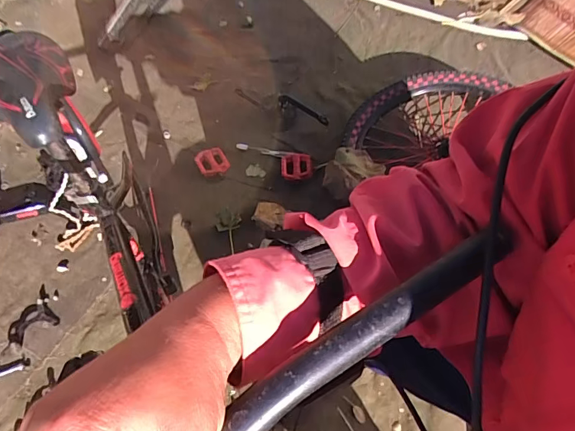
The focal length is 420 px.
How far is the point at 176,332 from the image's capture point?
21.2 centimetres

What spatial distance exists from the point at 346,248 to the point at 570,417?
0.484 feet

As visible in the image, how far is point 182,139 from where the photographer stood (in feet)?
3.789

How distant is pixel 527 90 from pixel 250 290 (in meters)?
0.213

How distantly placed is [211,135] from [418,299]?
3.289 ft

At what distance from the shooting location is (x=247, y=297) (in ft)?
0.759

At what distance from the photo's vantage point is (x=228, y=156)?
109.8 centimetres

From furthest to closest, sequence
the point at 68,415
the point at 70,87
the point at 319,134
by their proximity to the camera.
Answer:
the point at 319,134 > the point at 70,87 > the point at 68,415

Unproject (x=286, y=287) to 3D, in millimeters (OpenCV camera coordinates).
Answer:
(0, 42, 244)

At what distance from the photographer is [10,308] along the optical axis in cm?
93.9

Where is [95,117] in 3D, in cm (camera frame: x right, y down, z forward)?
(-56.0, -28.7, 124.9)

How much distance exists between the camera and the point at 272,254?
10.21 inches

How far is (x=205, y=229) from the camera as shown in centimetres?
98.9

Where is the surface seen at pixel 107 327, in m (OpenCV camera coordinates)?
(-0.371, 0.232, 0.876)

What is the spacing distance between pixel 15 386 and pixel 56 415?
2.699 ft

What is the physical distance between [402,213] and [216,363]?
0.150 meters

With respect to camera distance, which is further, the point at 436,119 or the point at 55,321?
the point at 436,119

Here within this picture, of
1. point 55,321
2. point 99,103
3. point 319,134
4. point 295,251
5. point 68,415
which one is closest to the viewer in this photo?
point 68,415

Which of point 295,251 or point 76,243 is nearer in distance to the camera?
point 295,251

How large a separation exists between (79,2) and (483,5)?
1403 millimetres

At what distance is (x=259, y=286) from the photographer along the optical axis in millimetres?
239

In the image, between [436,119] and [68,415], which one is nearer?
[68,415]

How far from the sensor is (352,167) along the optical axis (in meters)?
0.969
